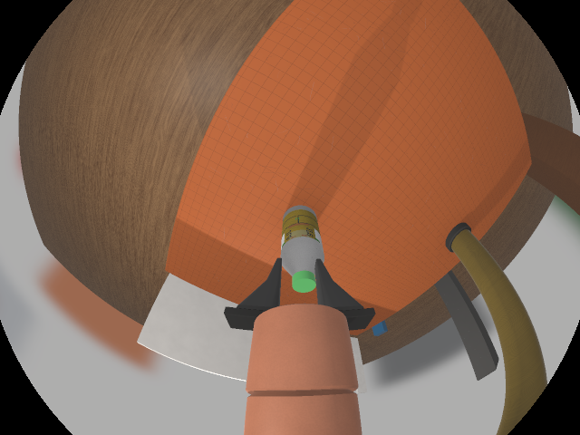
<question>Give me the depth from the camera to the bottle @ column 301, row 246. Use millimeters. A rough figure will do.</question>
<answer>Maybe 249 millimetres.</answer>
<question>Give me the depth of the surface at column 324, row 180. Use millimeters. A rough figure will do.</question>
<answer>Maybe 314 millimetres.</answer>
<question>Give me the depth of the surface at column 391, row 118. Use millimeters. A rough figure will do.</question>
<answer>Maybe 250 millimetres.</answer>
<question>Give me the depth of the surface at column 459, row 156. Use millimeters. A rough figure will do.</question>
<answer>Maybe 271 millimetres.</answer>
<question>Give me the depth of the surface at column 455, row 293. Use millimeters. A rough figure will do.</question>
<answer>Maybe 797 millimetres.</answer>
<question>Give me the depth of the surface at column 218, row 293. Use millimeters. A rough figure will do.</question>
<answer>Maybe 492 millimetres.</answer>
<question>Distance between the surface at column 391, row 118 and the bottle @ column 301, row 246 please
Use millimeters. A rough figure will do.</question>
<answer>The distance is about 250 millimetres.</answer>
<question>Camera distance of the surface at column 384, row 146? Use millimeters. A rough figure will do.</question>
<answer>About 277 millimetres from the camera.</answer>
